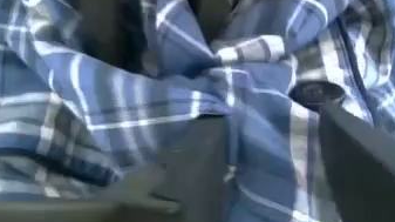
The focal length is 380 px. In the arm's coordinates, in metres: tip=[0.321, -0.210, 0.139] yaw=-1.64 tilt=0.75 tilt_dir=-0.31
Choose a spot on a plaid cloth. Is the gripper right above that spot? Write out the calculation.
Plaid cloth: pixel (210, 67)
Where the gripper would land: (270, 125)
Error right in the picture ≈ -0.018 m
Error up in the picture ≈ 0.017 m
Picture right, in the arm's axes = (cos(yaw), sin(yaw)) = (cos(-1.64), sin(-1.64)) = (-0.069, -0.998)
Picture up, in the arm's axes = (-sin(yaw), cos(yaw)) = (0.998, -0.069)
Move = error right × picture right + error up × picture up = -0.018 × (-0.069, -0.998) + 0.017 × (0.998, -0.069) = (0.018, 0.017) m
Goal = tip + move = (0.321, -0.210) + (0.018, 0.017) = (0.339, -0.193) m
Length of the move = √(0.018² + 0.017²) = 0.025 m
Lined up (within 0.02 m)? 0.025 ≥ 0.02, so no
